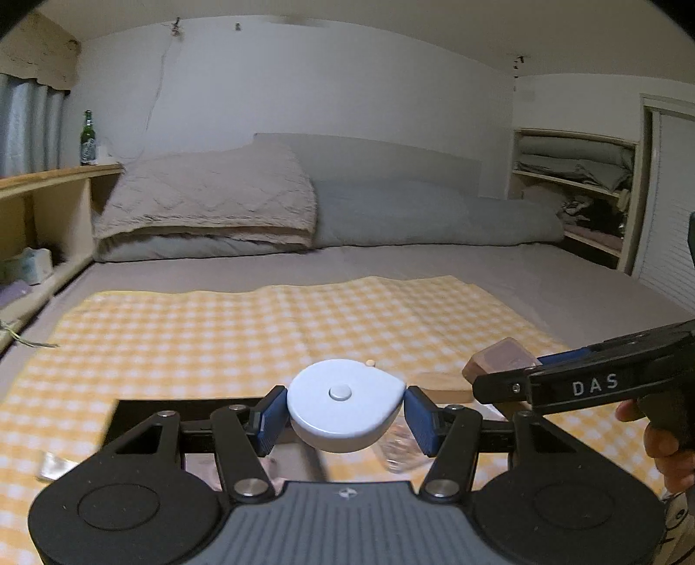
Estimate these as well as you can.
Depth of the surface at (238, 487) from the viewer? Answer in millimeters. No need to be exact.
61 mm
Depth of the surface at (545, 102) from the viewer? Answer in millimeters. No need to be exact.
1186 mm
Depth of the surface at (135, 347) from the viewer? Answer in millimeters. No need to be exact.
466 mm
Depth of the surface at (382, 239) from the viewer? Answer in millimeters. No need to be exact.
1146 mm
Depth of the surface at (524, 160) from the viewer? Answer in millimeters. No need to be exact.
1484 mm
